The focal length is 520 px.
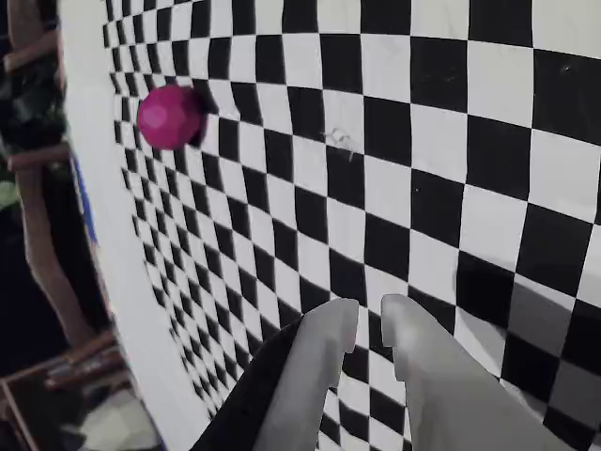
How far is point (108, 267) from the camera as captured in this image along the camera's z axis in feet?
1.805

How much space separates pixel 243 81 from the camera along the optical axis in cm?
20.8

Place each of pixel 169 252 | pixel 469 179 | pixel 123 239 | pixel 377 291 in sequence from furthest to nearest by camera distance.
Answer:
pixel 123 239, pixel 169 252, pixel 377 291, pixel 469 179

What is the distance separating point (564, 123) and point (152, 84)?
0.257m

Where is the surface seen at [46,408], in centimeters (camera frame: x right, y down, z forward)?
(-86.4, 55.3, 118.8)

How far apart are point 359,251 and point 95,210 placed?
43.7cm

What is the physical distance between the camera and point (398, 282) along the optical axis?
0.172 metres

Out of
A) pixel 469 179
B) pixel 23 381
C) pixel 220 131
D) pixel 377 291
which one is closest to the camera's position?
pixel 469 179

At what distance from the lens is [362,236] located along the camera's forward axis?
180mm

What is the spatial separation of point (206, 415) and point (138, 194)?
0.212 metres

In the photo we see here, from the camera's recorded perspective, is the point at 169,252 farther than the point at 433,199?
Yes

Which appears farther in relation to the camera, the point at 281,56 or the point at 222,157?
the point at 222,157

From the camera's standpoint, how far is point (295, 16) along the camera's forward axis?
172mm

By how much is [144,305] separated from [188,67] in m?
0.301

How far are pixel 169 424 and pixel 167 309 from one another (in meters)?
0.291

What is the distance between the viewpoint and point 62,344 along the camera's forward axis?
1.133 metres

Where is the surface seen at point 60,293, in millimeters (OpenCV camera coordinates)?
(-468, 121, 744)

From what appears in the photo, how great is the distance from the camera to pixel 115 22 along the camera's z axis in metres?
0.308

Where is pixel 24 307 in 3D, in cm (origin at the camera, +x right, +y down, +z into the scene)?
(-75.1, 20.6, 99.9)

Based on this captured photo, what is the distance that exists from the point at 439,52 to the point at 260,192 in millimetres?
118

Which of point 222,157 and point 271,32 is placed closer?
point 271,32

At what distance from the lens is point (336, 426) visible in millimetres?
244

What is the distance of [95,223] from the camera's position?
0.536 meters
